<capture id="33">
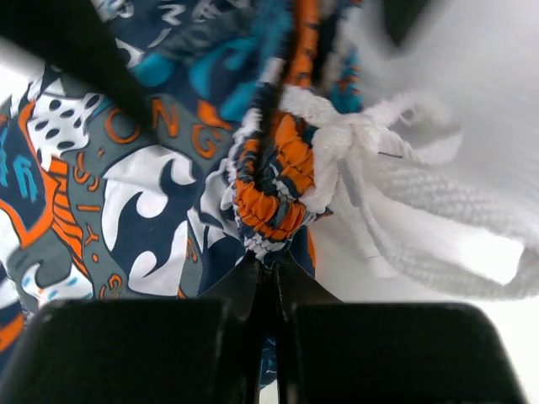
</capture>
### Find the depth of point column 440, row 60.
Estimated at 143 mm.

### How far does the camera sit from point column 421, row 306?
32 mm from the camera.

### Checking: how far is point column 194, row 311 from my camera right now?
Estimated at 33 mm.

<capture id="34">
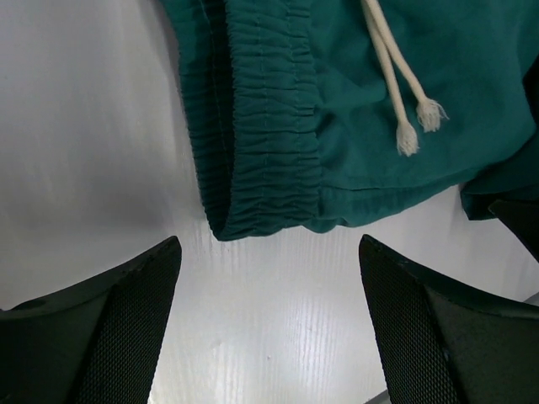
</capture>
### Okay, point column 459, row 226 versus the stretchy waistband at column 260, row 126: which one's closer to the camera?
That would be the stretchy waistband at column 260, row 126.

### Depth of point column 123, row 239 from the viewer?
Somewhere near 145 mm.

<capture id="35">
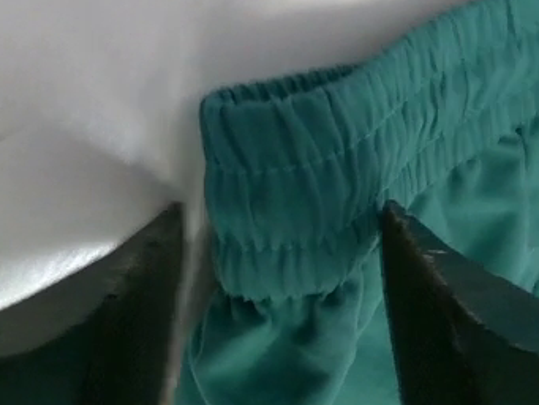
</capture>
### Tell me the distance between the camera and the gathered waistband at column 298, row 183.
It's roughly 131 mm from the lens.

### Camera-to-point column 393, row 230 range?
That's 126 mm.

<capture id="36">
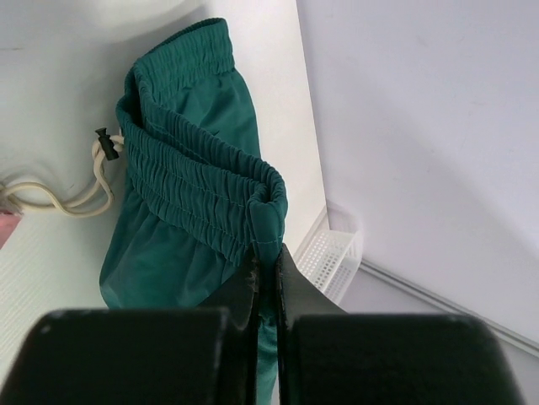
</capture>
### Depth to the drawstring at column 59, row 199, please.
288 mm or so.

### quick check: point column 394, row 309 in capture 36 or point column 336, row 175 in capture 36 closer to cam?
Point column 394, row 309 in capture 36 is in front.

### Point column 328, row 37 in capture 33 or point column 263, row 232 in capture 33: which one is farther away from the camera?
That's point column 328, row 37 in capture 33.

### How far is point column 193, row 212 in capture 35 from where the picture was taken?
It's about 150 mm away.

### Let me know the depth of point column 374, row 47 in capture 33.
Around 156 mm.

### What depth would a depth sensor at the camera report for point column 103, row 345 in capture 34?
I'd estimate 83 mm.

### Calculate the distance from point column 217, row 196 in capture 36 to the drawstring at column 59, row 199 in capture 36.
My estimate is 190 mm.

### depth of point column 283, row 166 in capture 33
That's 113 mm.

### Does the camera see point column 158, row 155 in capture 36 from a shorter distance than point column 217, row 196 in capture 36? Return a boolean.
false

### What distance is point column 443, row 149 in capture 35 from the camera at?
Estimated at 161 mm.

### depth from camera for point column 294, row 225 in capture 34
It's roughly 160 mm from the lens.

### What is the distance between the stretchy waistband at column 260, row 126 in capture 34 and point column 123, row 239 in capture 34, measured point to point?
The distance is about 78 mm.

